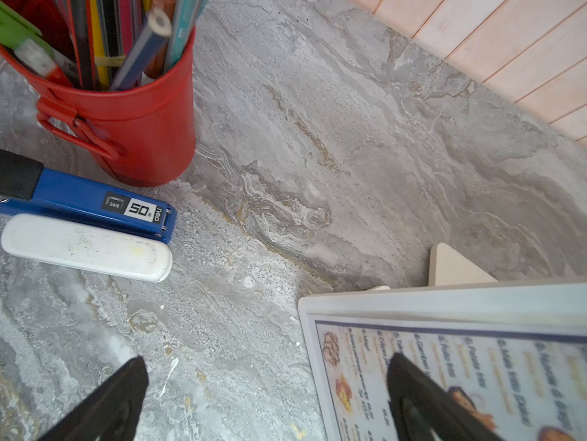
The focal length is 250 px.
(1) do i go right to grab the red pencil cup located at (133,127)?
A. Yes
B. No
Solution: B. No
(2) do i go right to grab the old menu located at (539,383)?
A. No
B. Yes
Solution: B. Yes
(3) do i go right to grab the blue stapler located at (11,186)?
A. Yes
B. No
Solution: B. No
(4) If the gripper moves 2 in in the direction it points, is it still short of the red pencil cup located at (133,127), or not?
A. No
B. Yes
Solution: B. Yes
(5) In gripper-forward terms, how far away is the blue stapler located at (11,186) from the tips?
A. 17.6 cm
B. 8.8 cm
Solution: B. 8.8 cm
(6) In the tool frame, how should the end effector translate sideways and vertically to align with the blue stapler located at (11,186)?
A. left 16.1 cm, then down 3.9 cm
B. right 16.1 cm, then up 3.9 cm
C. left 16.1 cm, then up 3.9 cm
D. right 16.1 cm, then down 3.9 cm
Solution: C. left 16.1 cm, then up 3.9 cm
